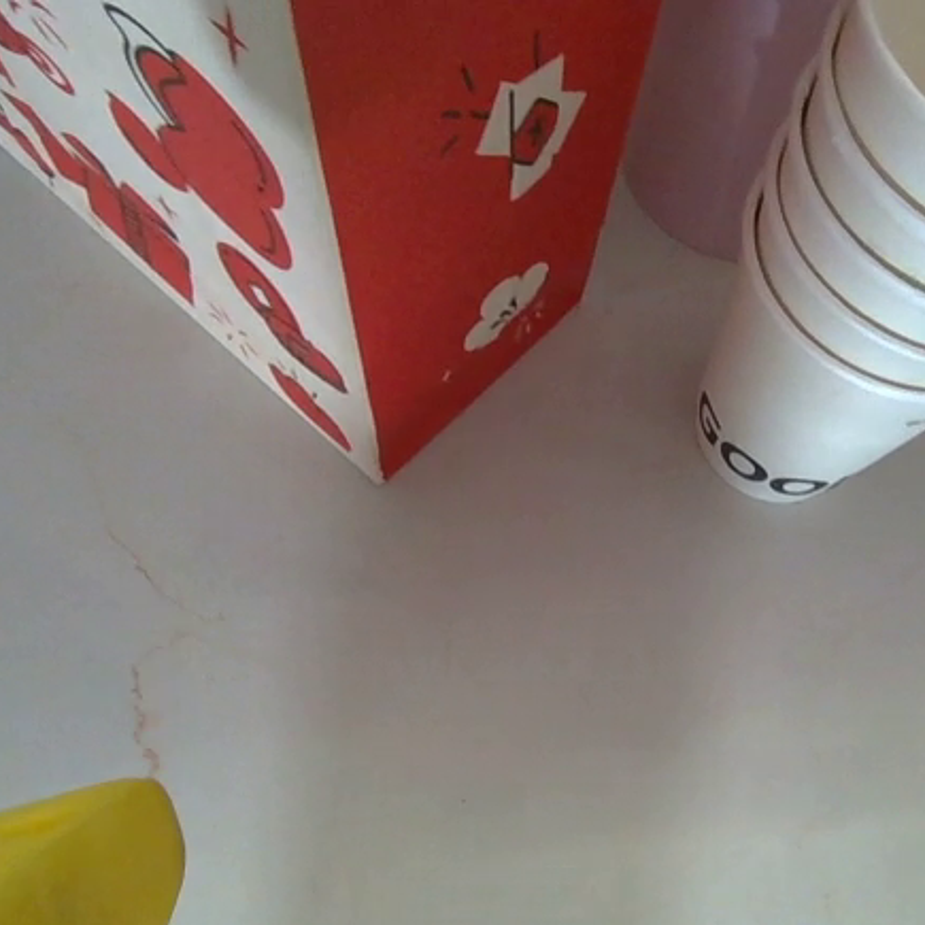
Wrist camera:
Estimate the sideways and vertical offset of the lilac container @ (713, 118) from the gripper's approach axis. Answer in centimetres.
The sideways and vertical offset from the gripper's axis to the lilac container @ (713, 118) is 4.4 centimetres to the right and 6.9 centimetres up.
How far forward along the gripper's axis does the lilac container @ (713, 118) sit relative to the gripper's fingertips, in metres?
Roughly 0.249 metres ahead of the tips.
